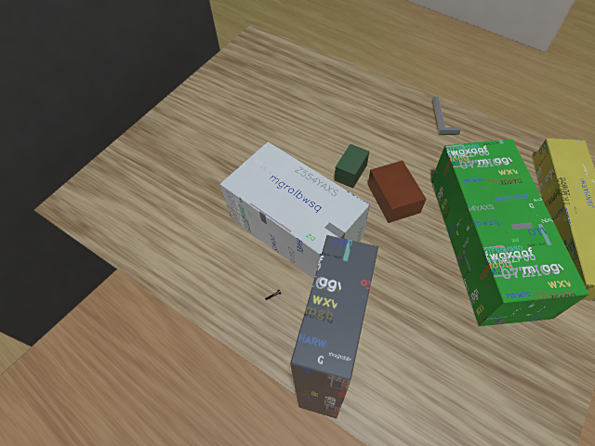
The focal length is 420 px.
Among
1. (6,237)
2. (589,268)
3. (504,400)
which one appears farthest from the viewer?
(6,237)

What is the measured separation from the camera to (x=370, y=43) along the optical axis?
1.839 m

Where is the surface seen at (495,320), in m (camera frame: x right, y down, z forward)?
(0.192, 0.094, 0.403)

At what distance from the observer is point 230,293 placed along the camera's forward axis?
0.445 metres

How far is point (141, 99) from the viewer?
73.4cm

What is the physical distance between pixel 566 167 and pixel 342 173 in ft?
0.829

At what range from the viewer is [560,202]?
45.5 centimetres

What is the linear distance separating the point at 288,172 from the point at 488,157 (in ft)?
0.707

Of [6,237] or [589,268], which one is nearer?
[589,268]

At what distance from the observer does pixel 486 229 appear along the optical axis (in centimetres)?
40.0

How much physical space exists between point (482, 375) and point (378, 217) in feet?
0.640

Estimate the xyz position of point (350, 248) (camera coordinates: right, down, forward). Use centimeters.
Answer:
(3.6, 1.7, 27.7)

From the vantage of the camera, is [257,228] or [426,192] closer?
[257,228]

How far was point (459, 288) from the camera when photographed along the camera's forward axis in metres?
0.439

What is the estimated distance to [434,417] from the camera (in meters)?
0.375

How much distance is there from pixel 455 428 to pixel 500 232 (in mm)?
184

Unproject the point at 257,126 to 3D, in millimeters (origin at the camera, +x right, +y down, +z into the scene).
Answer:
(-54, -133, 574)

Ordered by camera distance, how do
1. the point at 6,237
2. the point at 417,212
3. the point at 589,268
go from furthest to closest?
the point at 6,237 → the point at 417,212 → the point at 589,268

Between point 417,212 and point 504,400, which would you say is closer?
point 504,400

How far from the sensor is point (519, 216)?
0.406 m

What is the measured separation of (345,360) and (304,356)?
24 millimetres

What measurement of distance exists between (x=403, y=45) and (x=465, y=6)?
1.082 ft

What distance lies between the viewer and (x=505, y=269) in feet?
1.238
